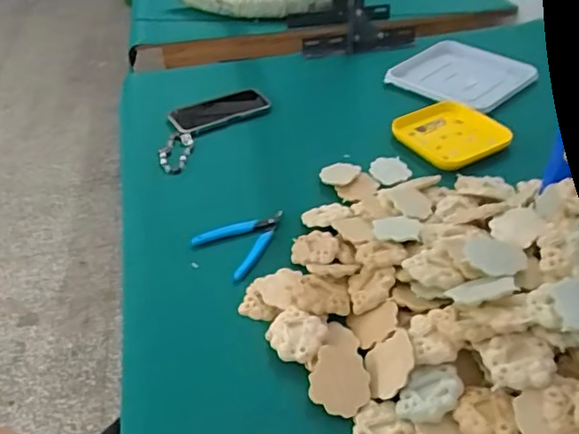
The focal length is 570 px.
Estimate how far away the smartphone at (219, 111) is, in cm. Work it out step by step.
Edge pixels: (171, 124), (266, 97)
Physical span across the view ≈ 17.3 cm
Apparent span = √((266 − 171)² + (124 − 97)²) = 99 px
Depth = focal length × physical span ÷ apparent span = 570 × 17.3 ÷ 99 = 99.6 cm
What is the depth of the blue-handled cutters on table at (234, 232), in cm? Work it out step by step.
Edge pixels: (282, 214), (232, 275)
Physical span across the view ≈ 10.1 cm
Apparent span = √((282 − 232)² + (275 − 214)²) = 79 px
Depth = focal length × physical span ÷ apparent span = 570 × 10.1 ÷ 79 = 72.9 cm
